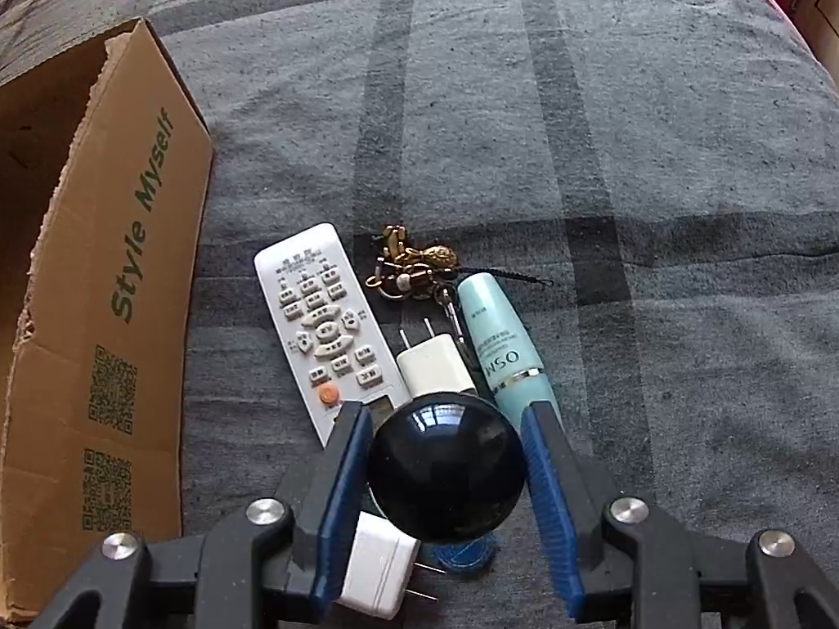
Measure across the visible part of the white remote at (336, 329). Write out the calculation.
Real size ≈ 4.6 cm
Edge pixels: (286, 351), (372, 314)
Size in pixels = sqrt((372 - 286)^2 + (351 - 314)^2) = 94 px
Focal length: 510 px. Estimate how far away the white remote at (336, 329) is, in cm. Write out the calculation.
Distance = focal length * real size / size in pixels = 510 * 4.6 / 94 = 25.0 cm
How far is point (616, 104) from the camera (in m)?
0.304
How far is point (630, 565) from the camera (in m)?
0.067
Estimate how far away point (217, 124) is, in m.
0.317
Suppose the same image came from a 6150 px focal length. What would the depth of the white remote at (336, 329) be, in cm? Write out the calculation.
Distance = focal length * real size / size in pixels = 6150 * 4.6 / 94 = 301.0 cm
